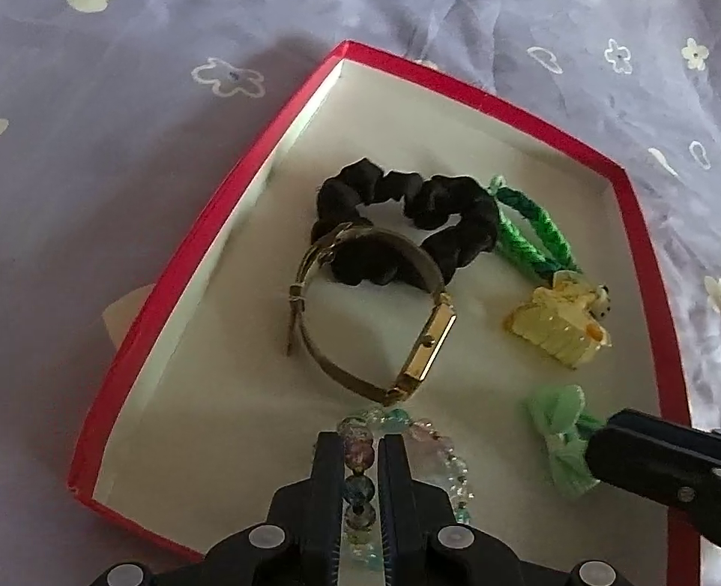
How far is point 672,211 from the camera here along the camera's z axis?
1.041 ft

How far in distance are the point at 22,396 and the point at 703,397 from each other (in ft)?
1.06

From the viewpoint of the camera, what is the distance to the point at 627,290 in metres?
0.23

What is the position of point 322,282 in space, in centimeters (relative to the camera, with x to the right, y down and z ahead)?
(-1.5, -0.4, 17.9)

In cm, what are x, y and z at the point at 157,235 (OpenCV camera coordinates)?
(-7.7, -2.3, 16.3)

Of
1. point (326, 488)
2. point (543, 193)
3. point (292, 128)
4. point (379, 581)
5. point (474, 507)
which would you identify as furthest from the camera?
point (543, 193)

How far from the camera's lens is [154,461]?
12.1 centimetres

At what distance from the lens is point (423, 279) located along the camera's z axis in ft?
0.59

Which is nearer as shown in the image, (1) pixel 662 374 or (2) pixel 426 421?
(2) pixel 426 421

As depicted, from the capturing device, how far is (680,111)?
0.44 metres

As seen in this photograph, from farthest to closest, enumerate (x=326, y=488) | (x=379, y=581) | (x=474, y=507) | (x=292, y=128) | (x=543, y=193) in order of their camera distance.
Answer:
(x=543, y=193), (x=292, y=128), (x=474, y=507), (x=379, y=581), (x=326, y=488)

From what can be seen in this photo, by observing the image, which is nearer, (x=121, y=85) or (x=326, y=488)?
(x=326, y=488)

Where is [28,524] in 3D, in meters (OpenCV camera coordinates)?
(-0.093, 0.062, 0.092)

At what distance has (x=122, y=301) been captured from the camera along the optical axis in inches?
5.68

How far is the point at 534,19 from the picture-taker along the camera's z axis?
0.38m

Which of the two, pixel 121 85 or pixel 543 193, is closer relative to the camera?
pixel 121 85

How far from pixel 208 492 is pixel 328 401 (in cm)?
4.9

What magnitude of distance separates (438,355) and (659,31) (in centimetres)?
53.3

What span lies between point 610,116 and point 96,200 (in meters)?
0.40

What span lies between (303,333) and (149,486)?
0.07 meters

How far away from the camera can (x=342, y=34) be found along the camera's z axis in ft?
0.98

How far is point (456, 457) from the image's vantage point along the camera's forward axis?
0.484ft

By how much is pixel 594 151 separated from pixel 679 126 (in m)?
0.28
